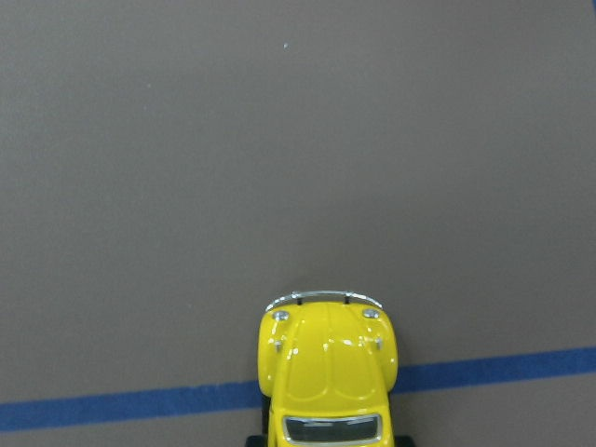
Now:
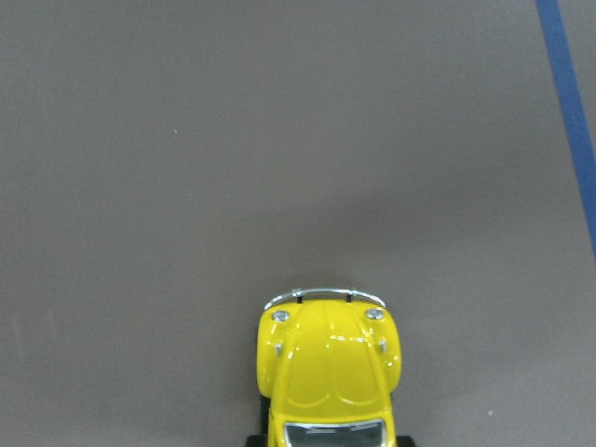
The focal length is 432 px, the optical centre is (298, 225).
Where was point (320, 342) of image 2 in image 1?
moved
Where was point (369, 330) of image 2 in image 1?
moved
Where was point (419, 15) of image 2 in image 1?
out of view
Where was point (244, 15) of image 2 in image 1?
out of view
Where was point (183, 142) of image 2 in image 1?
out of view
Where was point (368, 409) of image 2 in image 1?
moved
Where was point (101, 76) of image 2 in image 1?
out of view
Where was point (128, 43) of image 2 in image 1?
out of view
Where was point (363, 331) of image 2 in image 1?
moved
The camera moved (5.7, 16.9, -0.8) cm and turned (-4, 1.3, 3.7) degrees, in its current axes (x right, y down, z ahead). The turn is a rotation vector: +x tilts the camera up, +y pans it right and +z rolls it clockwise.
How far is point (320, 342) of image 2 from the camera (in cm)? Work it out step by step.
Match in image 1: it moved, so can't triangulate
Estimated depth ~ 12.6 cm
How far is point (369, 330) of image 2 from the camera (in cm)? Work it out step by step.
Match in image 1: it moved, so can't triangulate
Estimated depth ~ 13.3 cm
